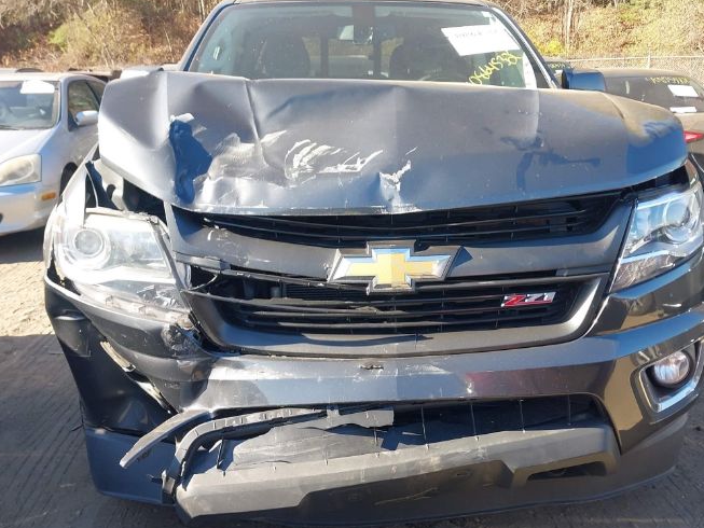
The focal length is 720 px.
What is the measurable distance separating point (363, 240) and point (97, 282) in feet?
2.68

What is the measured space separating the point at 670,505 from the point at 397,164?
68.5 inches

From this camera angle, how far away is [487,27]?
3.77 meters

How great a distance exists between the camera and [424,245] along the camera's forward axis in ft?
6.82

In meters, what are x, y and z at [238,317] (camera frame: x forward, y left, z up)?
(2.14, 0.33, -0.16)

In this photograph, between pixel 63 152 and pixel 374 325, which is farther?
pixel 63 152

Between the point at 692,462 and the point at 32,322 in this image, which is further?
the point at 32,322

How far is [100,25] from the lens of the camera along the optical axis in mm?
30539

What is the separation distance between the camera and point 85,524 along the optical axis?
2677 mm

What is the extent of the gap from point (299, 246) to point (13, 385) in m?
2.47

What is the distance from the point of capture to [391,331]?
2.12m

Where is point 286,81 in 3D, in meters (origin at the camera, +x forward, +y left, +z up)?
(2.61, 0.24, 0.66)

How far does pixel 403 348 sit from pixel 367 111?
793 mm

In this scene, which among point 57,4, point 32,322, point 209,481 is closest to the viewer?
point 209,481

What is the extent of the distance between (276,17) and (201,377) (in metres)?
2.38

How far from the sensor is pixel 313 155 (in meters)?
2.18

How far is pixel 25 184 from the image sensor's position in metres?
6.38

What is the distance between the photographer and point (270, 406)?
79.9 inches

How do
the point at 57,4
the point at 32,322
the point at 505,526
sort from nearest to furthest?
1. the point at 505,526
2. the point at 32,322
3. the point at 57,4

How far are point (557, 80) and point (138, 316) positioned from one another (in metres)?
2.34

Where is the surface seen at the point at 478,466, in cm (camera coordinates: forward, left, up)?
(204, -36, -57)

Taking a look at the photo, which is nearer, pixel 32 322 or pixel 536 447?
pixel 536 447

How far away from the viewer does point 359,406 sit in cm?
203
